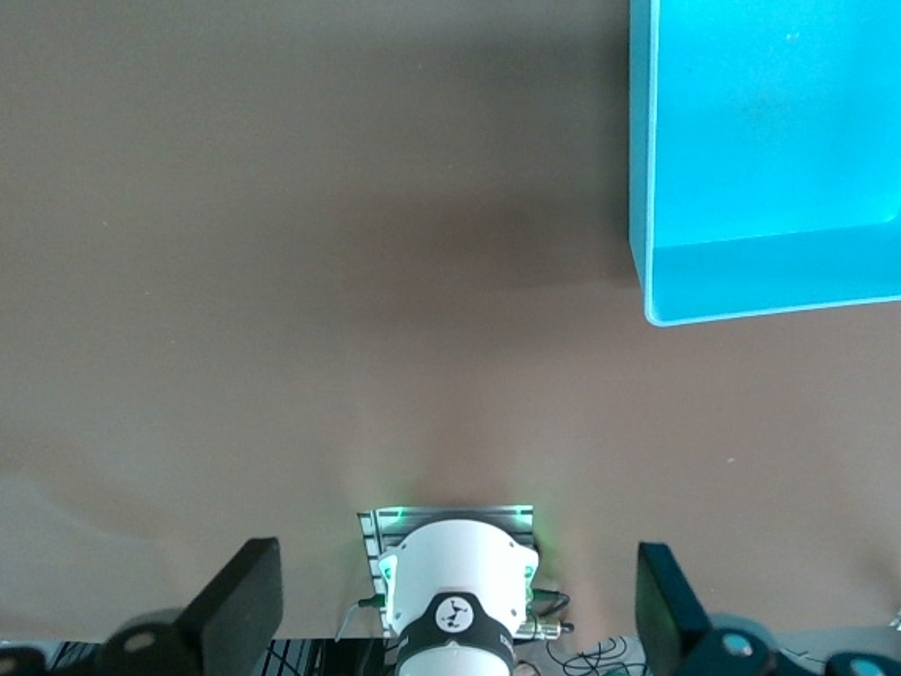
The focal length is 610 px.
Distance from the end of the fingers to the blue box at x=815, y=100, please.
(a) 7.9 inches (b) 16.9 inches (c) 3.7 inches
(b)

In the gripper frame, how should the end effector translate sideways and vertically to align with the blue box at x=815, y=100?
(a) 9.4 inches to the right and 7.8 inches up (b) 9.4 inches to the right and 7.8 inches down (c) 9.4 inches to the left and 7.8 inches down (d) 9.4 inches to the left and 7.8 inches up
(a)

